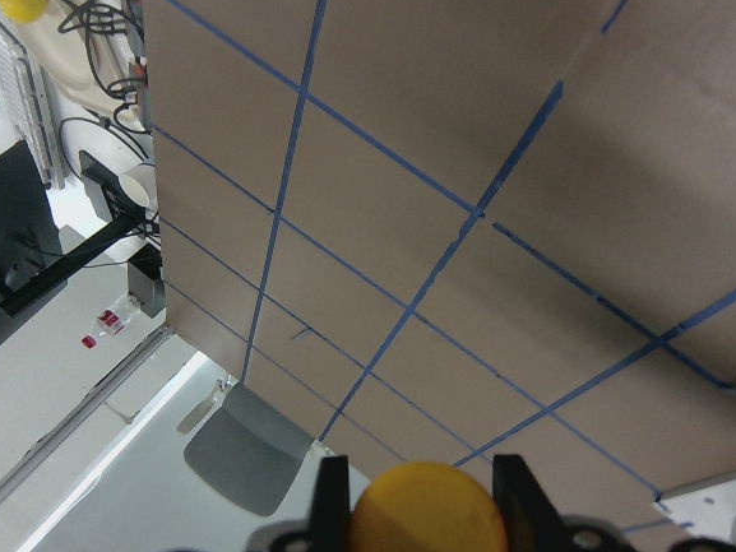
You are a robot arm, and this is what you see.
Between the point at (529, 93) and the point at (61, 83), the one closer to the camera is the point at (529, 93).
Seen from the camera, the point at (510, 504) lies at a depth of 13.8 cm.
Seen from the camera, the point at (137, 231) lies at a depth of 131.7 cm.
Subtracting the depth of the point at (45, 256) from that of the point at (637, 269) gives -69.0 cm.
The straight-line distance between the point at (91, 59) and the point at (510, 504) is 100.4 cm.
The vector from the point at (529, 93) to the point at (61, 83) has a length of 87.6 cm.
